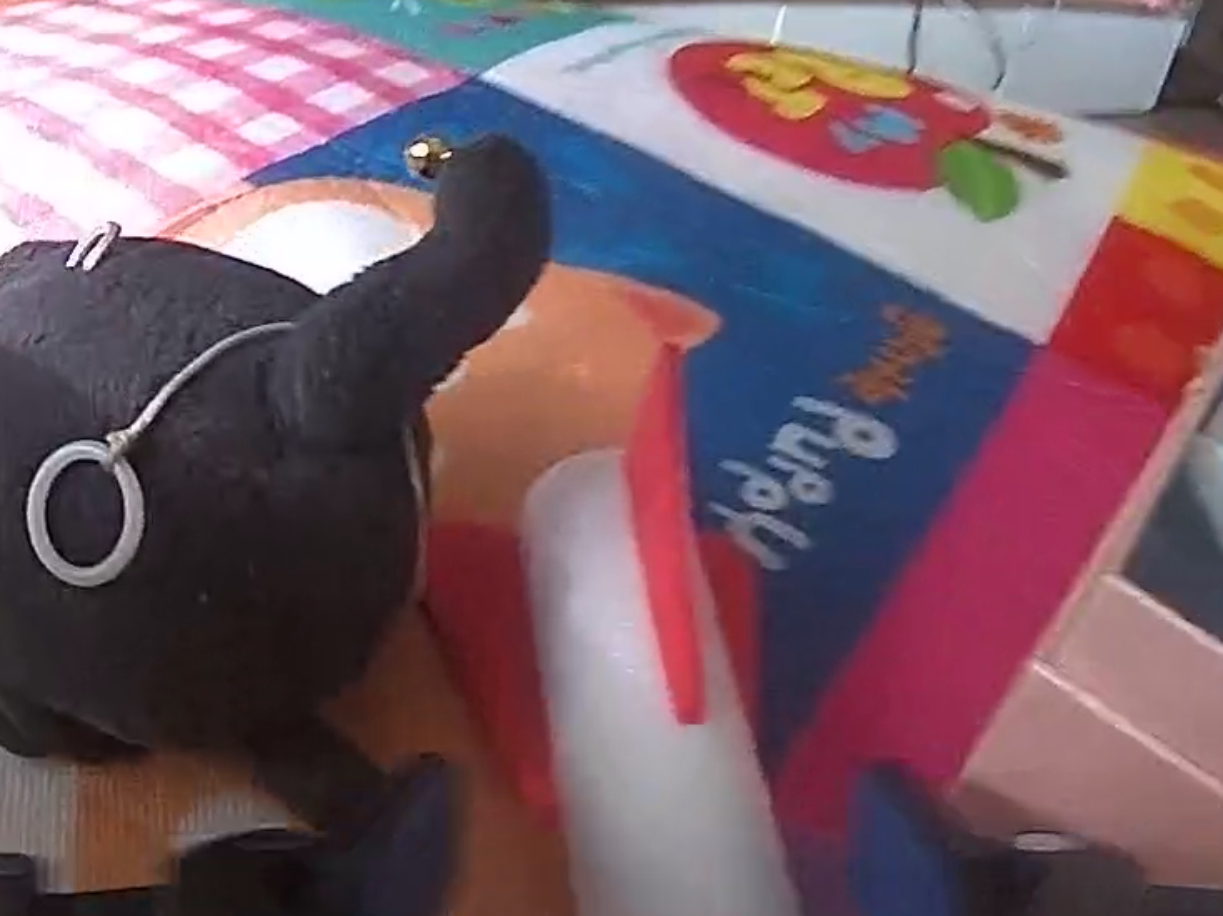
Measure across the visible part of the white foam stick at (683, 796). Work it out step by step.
Physical size: about 2.7 cm
Edges: (565, 828), (763, 776)
Size in the image = sqrt((763 - 565)^2 + (828 - 776)^2) = 205 px
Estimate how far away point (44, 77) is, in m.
0.339
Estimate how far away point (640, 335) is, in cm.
29.9
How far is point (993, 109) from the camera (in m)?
0.450
